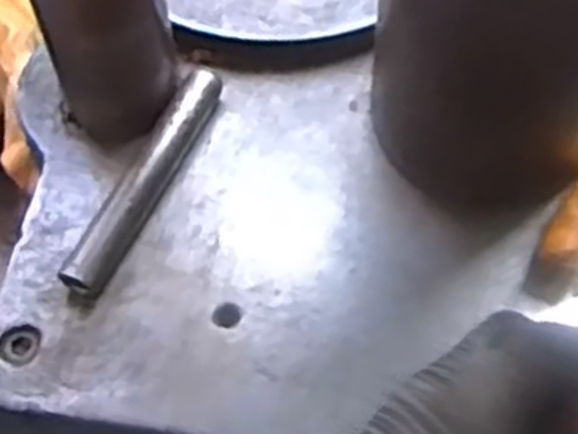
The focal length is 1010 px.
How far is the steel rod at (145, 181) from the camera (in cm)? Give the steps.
Endpoints: (217, 75), (73, 290)
True size ≈ 13.9 cm
Size in pixels = sqrt((217 - 73)^2 + (290 - 75)^2) = 259 px
Distance from the camera = focal length * true size / size in pixels = 1010 * 13.9 / 259 = 54.2 cm
